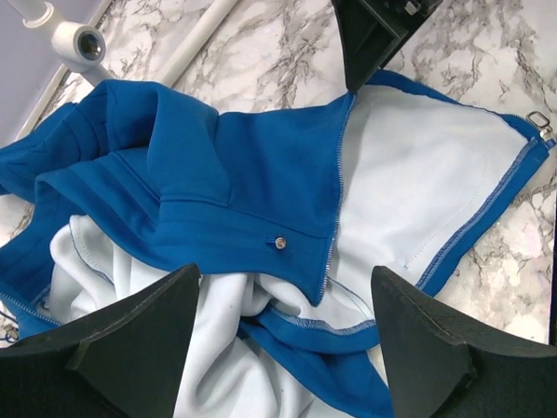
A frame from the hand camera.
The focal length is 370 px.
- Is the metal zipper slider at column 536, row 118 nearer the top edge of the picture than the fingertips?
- Yes.
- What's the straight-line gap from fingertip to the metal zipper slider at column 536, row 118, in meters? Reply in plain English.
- Measured from the fingertips, the metal zipper slider at column 536, row 118 is 0.397 m away.
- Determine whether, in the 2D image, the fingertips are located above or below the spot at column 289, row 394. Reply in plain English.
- In the 2D image, the fingertips are above the spot at column 289, row 394.
